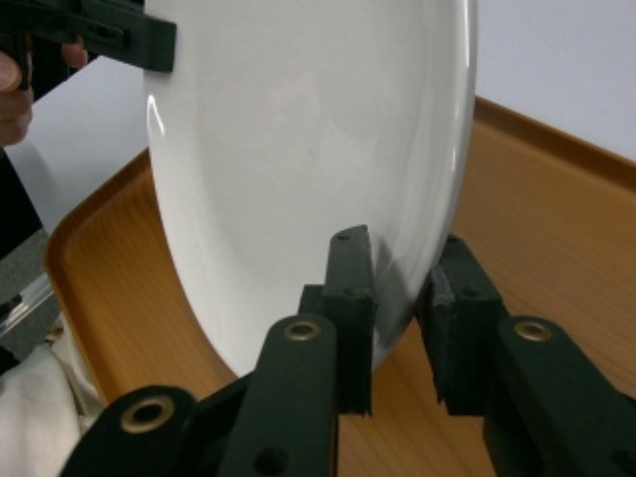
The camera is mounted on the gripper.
range to pixel (299, 195): 0.162 metres
range to pixel (92, 273): 0.308 metres
range to pixel (26, 303): 1.388 metres
range to pixel (6, 32): 0.208 metres
